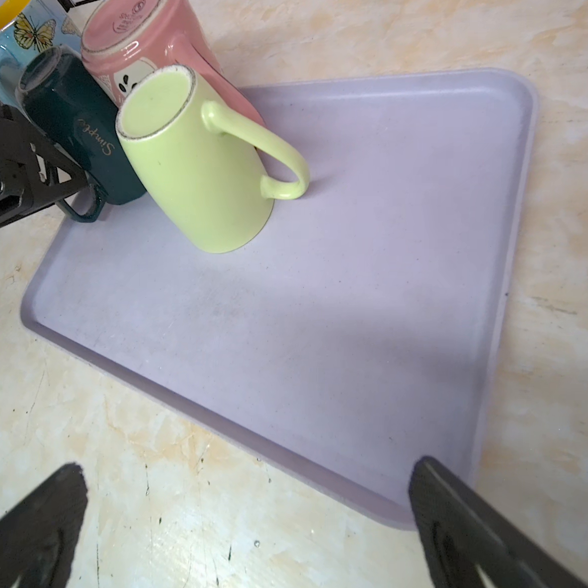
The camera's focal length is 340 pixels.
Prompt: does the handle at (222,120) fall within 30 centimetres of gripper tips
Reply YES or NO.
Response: YES

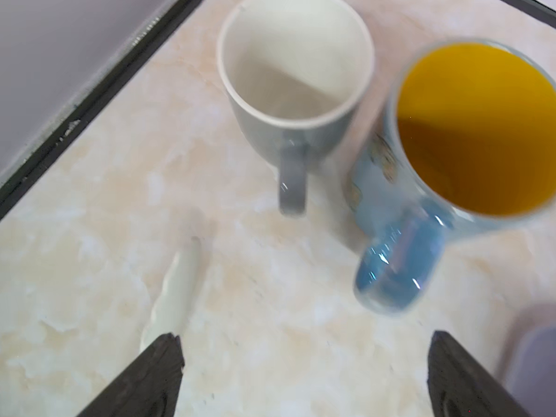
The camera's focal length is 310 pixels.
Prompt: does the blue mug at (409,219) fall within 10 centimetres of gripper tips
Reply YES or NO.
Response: YES

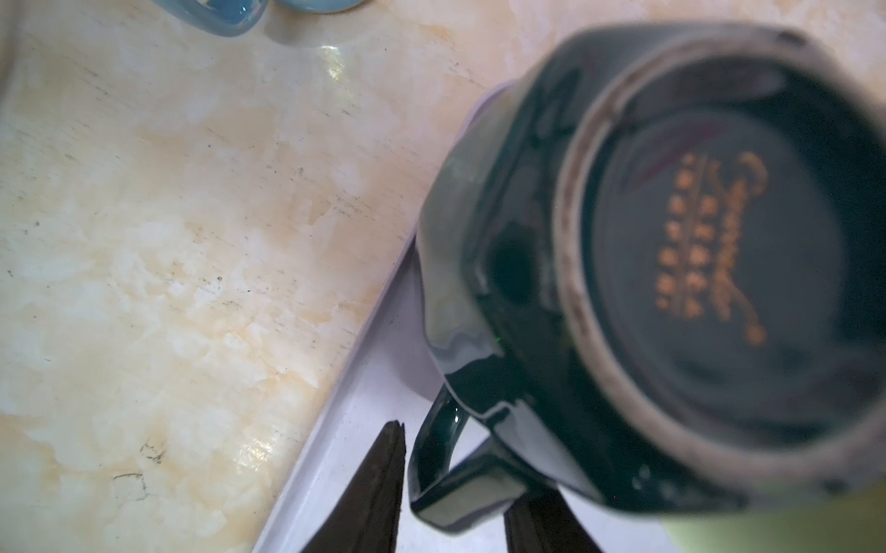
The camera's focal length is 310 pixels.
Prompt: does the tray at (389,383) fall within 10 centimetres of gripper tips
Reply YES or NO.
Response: YES

